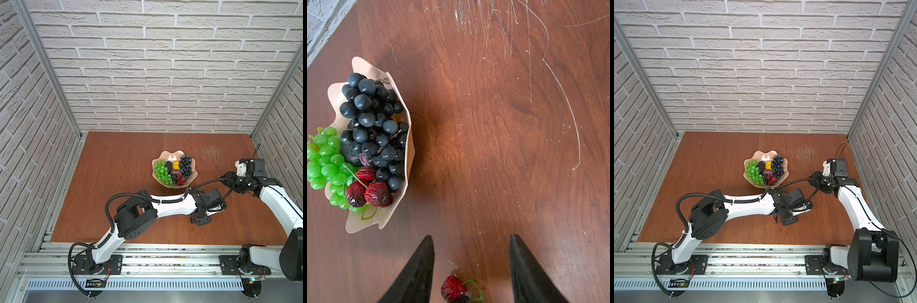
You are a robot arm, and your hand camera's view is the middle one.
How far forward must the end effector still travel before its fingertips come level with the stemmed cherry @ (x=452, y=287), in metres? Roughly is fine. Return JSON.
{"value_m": 0.06}
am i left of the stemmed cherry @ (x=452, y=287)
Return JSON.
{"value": false}
